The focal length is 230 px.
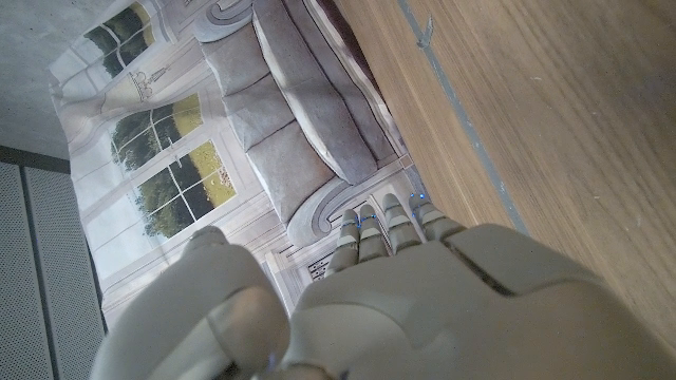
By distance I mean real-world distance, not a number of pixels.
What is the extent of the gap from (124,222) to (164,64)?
468 millimetres

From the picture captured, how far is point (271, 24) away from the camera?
2.263 ft

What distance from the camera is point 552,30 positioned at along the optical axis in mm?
143

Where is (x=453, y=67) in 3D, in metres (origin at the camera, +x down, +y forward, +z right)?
(-0.129, 0.254, 0.130)

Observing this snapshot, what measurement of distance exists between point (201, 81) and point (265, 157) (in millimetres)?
356

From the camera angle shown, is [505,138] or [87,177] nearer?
[505,138]

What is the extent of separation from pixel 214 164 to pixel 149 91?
0.386 meters

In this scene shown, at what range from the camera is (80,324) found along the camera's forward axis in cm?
107.4

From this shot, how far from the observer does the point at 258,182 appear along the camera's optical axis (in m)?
0.605

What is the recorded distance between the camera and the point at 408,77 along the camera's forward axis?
385 millimetres

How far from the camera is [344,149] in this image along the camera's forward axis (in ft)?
1.905

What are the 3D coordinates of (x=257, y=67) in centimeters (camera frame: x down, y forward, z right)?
(-35.6, 70.3, -22.7)

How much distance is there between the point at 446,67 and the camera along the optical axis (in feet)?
0.877

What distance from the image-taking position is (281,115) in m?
0.611

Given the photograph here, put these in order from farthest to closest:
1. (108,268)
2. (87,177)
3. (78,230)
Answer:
(78,230) > (87,177) > (108,268)

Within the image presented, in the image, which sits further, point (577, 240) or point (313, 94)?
point (313, 94)

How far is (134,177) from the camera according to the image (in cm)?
64.9

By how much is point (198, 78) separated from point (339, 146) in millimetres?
511

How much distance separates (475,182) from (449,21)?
0.177 meters

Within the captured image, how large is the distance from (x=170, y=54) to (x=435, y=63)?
840 millimetres

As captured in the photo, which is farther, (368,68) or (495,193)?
(368,68)

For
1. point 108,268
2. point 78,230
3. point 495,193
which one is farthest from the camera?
point 78,230

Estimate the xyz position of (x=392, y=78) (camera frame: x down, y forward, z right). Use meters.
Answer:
(-0.214, 0.464, 0.117)
